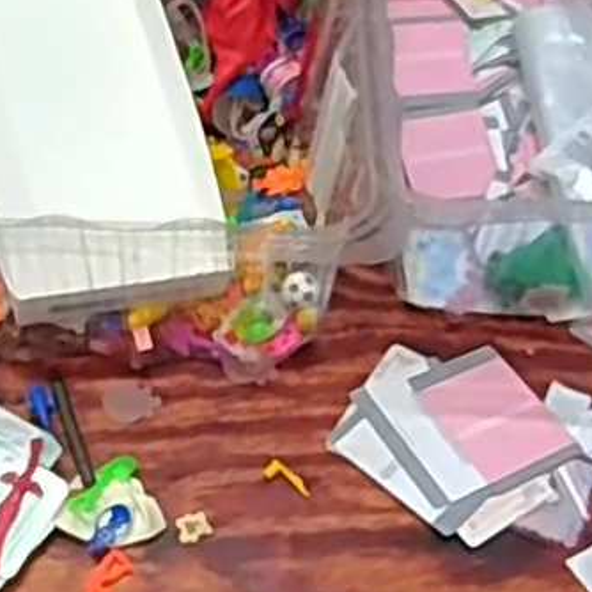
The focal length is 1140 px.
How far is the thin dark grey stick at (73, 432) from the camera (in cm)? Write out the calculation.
Edge pixels: (53, 379), (90, 486)
Physical size ≈ 6.5 cm
Apparent size = √((90 − 53)² + (486 − 379)²) = 113 px
Depth = focal length × physical size / apparent size = 1140 × 6.5 / 113 = 65.6 cm
